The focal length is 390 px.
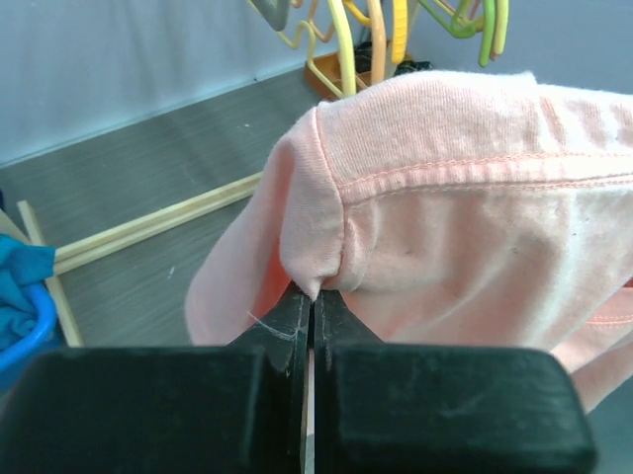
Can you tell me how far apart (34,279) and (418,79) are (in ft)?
1.64

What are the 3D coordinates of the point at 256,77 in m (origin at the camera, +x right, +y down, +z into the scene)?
(-0.138, -0.374, 0.894)

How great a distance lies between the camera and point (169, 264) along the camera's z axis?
0.62 metres

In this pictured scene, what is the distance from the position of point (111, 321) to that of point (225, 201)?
0.866ft

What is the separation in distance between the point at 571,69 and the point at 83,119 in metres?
0.90

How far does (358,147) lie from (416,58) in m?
0.98

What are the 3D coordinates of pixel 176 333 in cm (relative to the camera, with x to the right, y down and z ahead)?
(-20.7, 14.1, 57.2)

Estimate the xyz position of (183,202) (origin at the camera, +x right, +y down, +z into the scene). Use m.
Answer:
(-0.221, -0.059, 0.644)

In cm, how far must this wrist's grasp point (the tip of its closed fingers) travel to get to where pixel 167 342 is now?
48.6

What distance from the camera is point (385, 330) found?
0.14 meters

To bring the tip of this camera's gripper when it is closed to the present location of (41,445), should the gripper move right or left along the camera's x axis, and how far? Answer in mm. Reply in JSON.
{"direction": "left", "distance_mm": 19}

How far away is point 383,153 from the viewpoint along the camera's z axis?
0.10 m

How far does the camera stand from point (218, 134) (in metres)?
0.78

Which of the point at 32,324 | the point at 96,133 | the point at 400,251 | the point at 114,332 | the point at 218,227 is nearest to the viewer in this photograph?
the point at 400,251

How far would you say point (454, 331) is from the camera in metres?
0.14

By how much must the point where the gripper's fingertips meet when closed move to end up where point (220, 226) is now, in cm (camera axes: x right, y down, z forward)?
(-16.6, -3.8, 52.6)

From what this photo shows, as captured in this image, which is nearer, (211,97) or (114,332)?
(114,332)

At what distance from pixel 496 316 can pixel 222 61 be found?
0.83m

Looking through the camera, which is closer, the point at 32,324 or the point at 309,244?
the point at 309,244

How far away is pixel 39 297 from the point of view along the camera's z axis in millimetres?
443

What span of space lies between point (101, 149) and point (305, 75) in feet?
1.55

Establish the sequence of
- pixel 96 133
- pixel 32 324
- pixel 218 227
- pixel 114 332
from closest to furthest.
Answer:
pixel 32 324 < pixel 114 332 < pixel 218 227 < pixel 96 133

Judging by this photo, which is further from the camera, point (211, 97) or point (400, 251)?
point (211, 97)

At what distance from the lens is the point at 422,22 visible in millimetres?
893

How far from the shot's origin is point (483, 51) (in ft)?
1.23

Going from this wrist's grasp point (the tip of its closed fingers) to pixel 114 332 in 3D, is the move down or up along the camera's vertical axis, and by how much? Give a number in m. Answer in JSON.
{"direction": "down", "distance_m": 0.119}

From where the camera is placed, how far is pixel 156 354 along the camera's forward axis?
0.111ft
